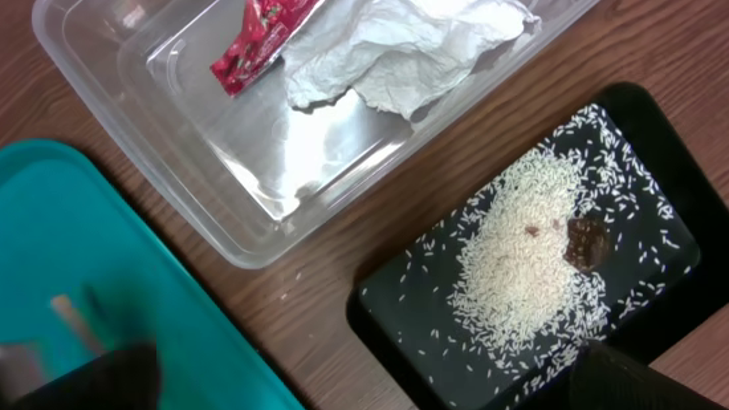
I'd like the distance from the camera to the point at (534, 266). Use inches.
13.7 in
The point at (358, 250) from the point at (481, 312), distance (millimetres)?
113 mm
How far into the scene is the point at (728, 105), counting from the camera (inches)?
13.7 in
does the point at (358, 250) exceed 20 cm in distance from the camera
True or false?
true
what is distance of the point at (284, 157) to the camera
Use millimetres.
335 mm
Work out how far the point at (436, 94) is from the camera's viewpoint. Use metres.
0.314 m
